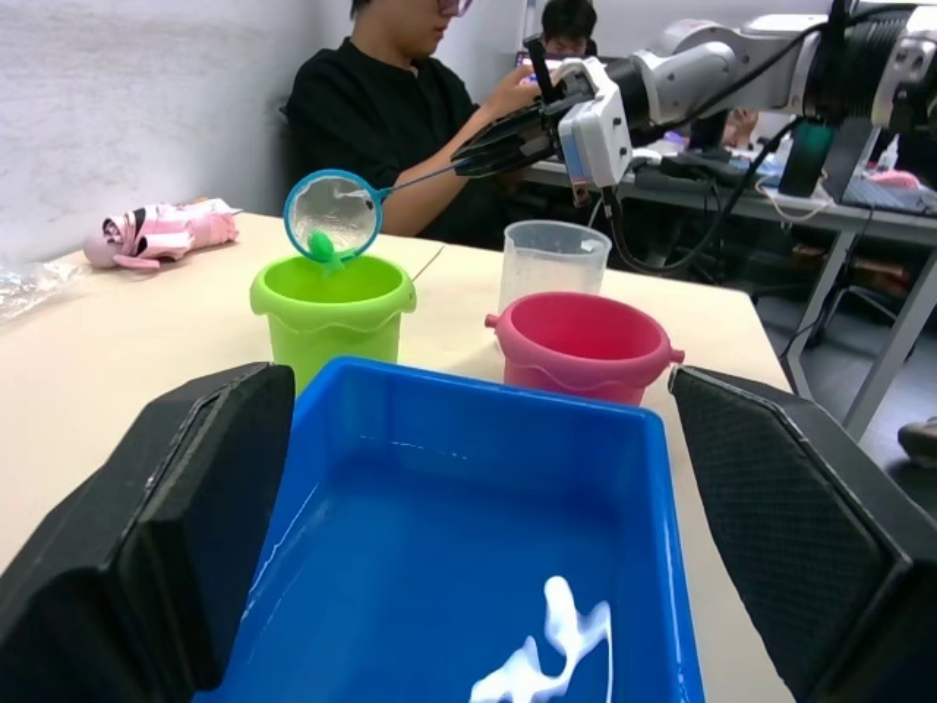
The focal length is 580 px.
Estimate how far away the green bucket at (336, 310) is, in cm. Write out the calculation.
Physical size ≈ 10.3 cm
Edges: (269, 333), (414, 285)
Size in pixels = √((414 - 269)² + (333 - 285)²) = 153 px
Depth = focal length · physical size / size in pixels = 580 · 10.3 / 153 = 39.0 cm
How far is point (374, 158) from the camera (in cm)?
92.8
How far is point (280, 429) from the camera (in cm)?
9.2
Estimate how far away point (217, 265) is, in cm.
68.7
